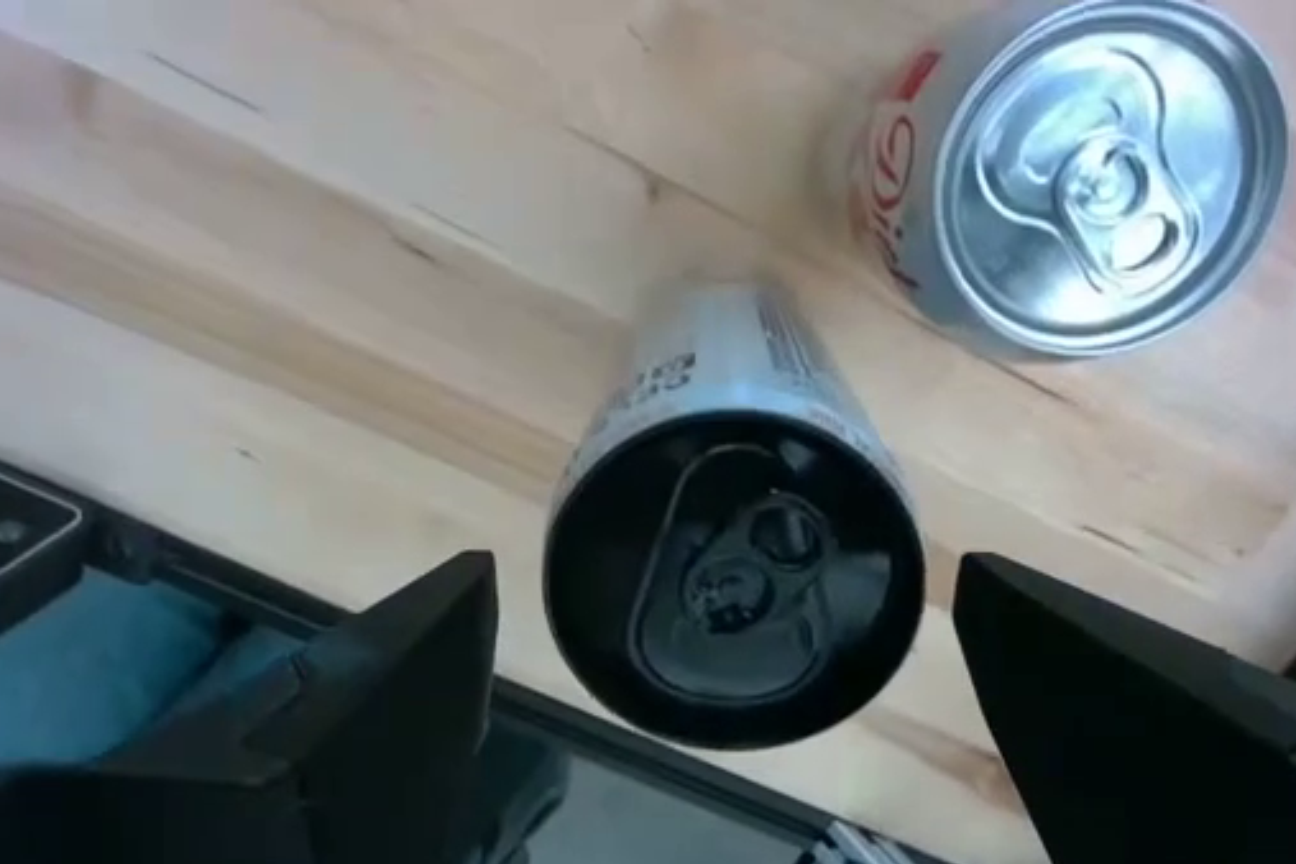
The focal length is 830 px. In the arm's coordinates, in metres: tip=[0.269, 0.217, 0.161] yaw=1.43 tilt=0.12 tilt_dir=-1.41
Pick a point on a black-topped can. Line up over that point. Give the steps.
Black-topped can: pixel (734, 535)
Going straight down, the gripper lands at: (749, 580)
Offset right in the picture ≈ -0.003 m
Offset up in the picture ≈ 0.007 m
Picture right, in the arm's axes = (cos(yaw), sin(yaw)) = (cos(1.43), sin(1.43)) = (0.140, 0.990)
Picture up, in the arm's axes = (-sin(yaw), cos(yaw)) = (-0.990, 0.140)
Move = offset right · picture right + offset up · picture up = -0.003 · (0.140, 0.990) + 0.007 · (-0.990, 0.140) = (-0.007, -0.002) m
New position = tip + move = (0.269, 0.217) + (-0.007, -0.002) = (0.262, 0.215) m
Length of the move = √((-0.007)² + (-0.002)²) = 0.007 m
Lined up to begin with (within 0.02 m)? 0.007 < 0.02, so yes
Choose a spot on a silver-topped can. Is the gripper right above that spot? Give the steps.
Silver-topped can: pixel (1074, 169)
Going straight down, the gripper lands at: (749, 580)
Offset right in the picture ≈ 0.046 m
Offset up in the picture ≈ 0.050 m
Picture right, in the arm's axes = (cos(yaw), sin(yaw)) = (cos(1.43), sin(1.43)) = (0.140, 0.990)
Picture up, in the arm's axes = (-sin(yaw), cos(yaw)) = (-0.990, 0.140)
Move = offset right · picture right + offset up · picture up = 0.046 · (0.140, 0.990) + 0.050 · (-0.990, 0.140) = (-0.043, 0.053) m
New position = tip + move = (0.269, 0.217) + (-0.043, 0.053) = (0.226, 0.270) m
Length of the move = √((-0.043)² + 0.053²) = 0.068 m
Lined up (within 0.02 m)? 0.068 ≥ 0.02, so no
